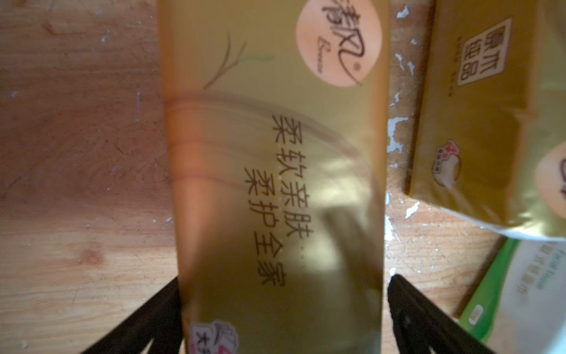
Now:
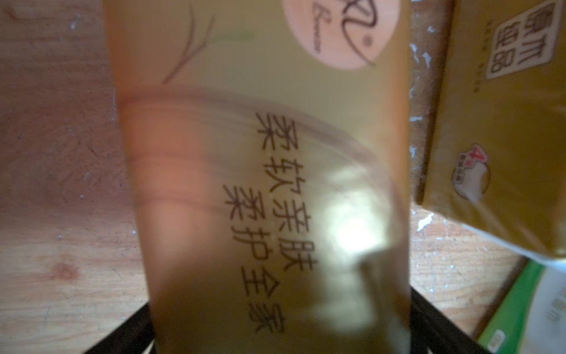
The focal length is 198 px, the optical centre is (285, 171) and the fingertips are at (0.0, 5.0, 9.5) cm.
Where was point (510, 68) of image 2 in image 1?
[474, 77]
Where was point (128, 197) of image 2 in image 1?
[150, 189]
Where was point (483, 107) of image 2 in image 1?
[455, 109]
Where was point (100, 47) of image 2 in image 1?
[126, 57]
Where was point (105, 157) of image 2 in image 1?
[130, 154]
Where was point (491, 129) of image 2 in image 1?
[461, 126]
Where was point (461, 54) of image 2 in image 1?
[438, 64]
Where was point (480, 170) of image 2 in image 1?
[454, 161]
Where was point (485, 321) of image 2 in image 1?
[467, 299]
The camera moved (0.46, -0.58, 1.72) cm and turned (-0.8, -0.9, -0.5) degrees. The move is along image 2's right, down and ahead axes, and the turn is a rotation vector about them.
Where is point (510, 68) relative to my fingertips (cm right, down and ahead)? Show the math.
In image 1: (474, 77)
Lens distortion: small
Without the rotation = (474, 77) rotated by (0.8, 0.9, 0.5) degrees = (482, 74)
Disparity in x = 482 - 510 = -28 px
Pixels from centre = 482 - 285 = 197 px
Depth = (focal length * move right - pixels from centre * move ahead) / disparity = (198 * 0.46 - 197 * 1.72) / (-28) = (91.08 - 338.84) / (-28) = -247.76 / (-28) = 8.8 cm
Right of the camera: about 10.0 cm
Down from the camera: about -4.3 cm
Offset = (right, down, depth) - fingertips = (10.0, -4.3, 8.8) - (0.0, 5.0, 9.5) = (10.0, -9.3, -0.7) cm
Is that point where the fingertips would close? no
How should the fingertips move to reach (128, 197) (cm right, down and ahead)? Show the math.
In image 1: (150, 189)
Lens distortion: small
Without the rotation = (150, 189) rotated by (0.8, 0.9, 0.5) degrees = (155, 185)
Disparity in x = 155 - 128 = 27 px
Pixels from centre = 155 - 285 = -130 px
Depth = (focal length * move right - pixels from centre * move ahead) / disparity = (198 * 0.46 - (-130) * 1.72) / 27 = (91.08 - (-223.6)) / 27 = 314.68 / 27 = 11.7 cm
Right of the camera = (x - centre x) * depth / focal length = (128 - 285) * 11.7 / 198 = -9.3 cm
Down from the camera = (y - centre y) * depth / focal length = (197 - 171) * 11.7 / 198 = 1.5 cm
Offset = (right, down, depth) - fingertips = (-9.3, 1.5, 11.7) - (0.0, 5.0, 9.5) = (-9.3, -3.5, 2.2) cm
Is that point where the fingertips would close? no
